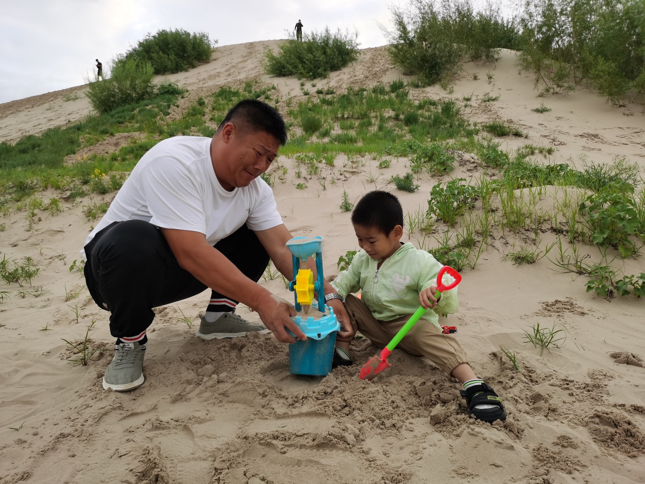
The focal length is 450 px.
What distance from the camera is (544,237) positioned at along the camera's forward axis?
11.3 ft

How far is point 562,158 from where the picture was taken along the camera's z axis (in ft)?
24.2

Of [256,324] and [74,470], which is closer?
[74,470]

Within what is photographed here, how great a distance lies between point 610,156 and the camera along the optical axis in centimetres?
791

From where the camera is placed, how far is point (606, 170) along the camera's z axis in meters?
5.38

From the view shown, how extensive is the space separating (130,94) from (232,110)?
46.9 ft

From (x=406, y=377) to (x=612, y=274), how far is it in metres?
1.74

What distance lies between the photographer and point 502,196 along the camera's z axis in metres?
3.78

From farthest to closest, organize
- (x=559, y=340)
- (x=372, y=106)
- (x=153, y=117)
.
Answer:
(x=153, y=117) > (x=372, y=106) > (x=559, y=340)

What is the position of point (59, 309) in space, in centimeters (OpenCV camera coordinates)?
(-209, 54, 360)

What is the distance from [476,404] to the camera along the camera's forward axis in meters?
1.83

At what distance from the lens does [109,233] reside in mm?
2164

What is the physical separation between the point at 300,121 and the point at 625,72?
284 inches

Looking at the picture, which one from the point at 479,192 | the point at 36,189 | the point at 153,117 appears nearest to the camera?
the point at 479,192

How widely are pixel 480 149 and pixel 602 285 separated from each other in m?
3.58

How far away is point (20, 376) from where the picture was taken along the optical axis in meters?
2.48

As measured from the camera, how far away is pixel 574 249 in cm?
320

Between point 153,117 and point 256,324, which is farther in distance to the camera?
point 153,117

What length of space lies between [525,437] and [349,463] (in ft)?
2.23

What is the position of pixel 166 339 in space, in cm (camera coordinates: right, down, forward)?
(-99, 62, 287)

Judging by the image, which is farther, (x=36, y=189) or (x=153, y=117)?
(x=153, y=117)

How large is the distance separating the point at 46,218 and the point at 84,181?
2.54ft

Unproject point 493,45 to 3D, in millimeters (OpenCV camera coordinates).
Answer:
(4714, -5417, 12461)
